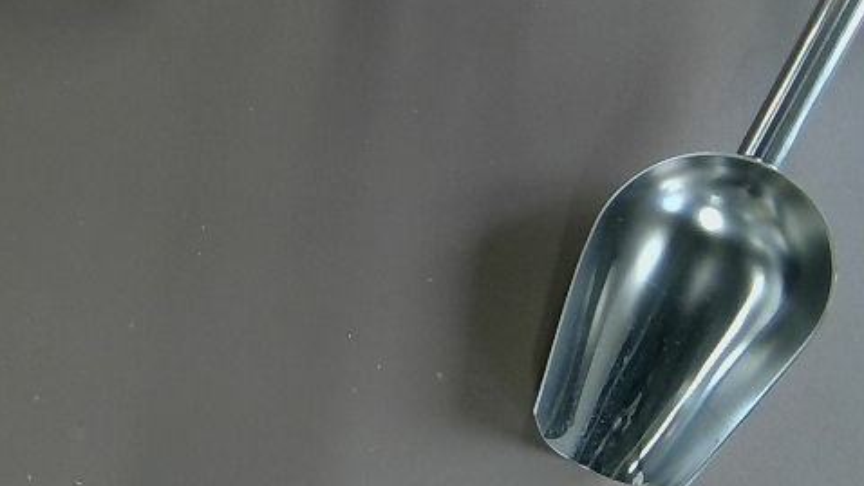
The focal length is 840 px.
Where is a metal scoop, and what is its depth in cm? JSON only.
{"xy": [696, 297], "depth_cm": 35.2}
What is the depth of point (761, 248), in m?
0.340
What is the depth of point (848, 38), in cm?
32.9
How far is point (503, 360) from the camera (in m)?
0.371
